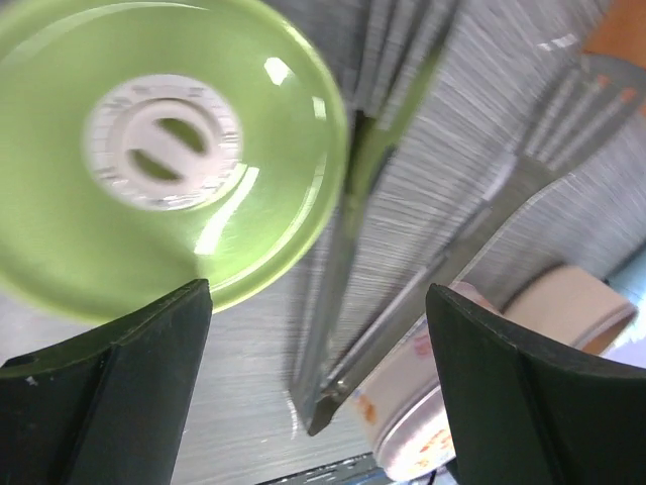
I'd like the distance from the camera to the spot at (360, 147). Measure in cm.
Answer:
16.3 cm
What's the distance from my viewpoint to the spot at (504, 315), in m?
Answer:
0.352 m
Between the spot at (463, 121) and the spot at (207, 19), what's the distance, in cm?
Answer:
12.4 cm
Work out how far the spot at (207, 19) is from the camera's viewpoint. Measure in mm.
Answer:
110 mm
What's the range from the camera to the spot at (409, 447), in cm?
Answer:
22.9 cm
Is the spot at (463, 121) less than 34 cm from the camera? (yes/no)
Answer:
yes
